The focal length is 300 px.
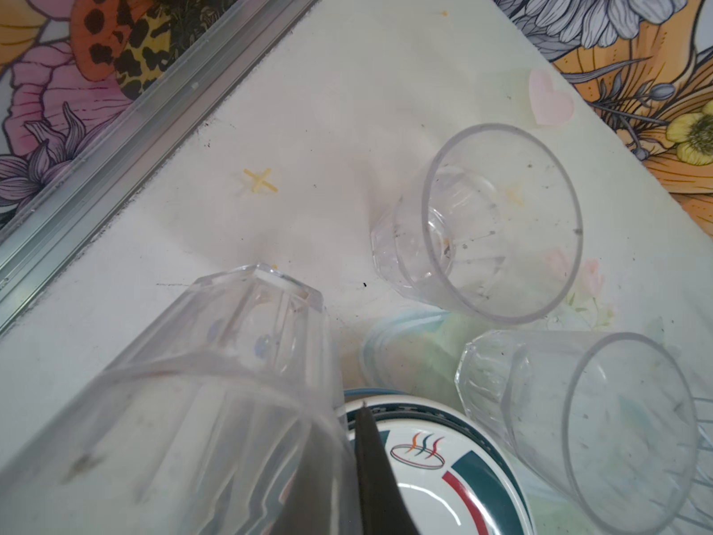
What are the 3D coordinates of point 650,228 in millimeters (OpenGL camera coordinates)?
(274, 35, -294)

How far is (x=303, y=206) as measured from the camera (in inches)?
7.77

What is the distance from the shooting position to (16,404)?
148 mm

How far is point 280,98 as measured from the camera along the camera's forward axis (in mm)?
198

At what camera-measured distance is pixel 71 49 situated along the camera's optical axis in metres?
0.151

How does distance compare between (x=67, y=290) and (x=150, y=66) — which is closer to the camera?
(x=67, y=290)

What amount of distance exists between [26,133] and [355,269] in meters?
0.204

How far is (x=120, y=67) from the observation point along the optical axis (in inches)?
7.21

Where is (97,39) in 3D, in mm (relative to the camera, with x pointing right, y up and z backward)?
(-147, 121, -159)

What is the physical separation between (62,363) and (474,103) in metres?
0.320

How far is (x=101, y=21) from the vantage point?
0.155m

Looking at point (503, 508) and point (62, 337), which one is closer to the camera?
point (62, 337)

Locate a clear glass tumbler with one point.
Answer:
(212, 370)

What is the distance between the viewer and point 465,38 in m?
0.248

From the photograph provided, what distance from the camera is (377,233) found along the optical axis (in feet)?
0.686

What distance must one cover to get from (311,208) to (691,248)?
0.373 metres

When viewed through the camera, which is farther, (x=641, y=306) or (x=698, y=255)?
(x=698, y=255)

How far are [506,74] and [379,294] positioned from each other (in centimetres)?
21.0
